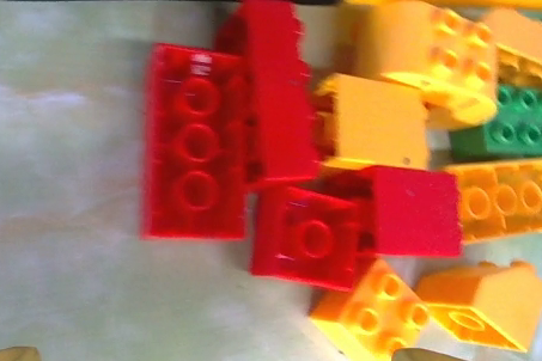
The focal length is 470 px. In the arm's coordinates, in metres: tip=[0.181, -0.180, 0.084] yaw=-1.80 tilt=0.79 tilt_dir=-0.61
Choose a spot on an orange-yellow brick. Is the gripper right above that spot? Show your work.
Orange-yellow brick: at (370, 322)
Where the gripper would land: (142, 321)
Error right in the picture ~ 0.078 m
Error up in the picture ~ 0.000 m
Picture right, in the arm's axes = (cos(yaw), sin(yaw)) = (cos(-1.80), sin(-1.80)) = (-0.227, -0.974)
Picture up, in the arm's axes = (-sin(yaw), cos(yaw)) = (0.974, -0.227)
Move = error right * picture right + error up * picture up = 0.078 * (-0.227, -0.974) + 0.000 * (0.974, -0.227) = (-0.018, -0.076) m
Goal = tip + move = (0.181, -0.180) + (-0.018, -0.076) = (0.163, -0.256) m
Length of the move = sqrt((-0.018)**2 + (-0.076)**2) = 0.078 m
Lined up (within 0.02 m)? 0.078 >= 0.02, so no
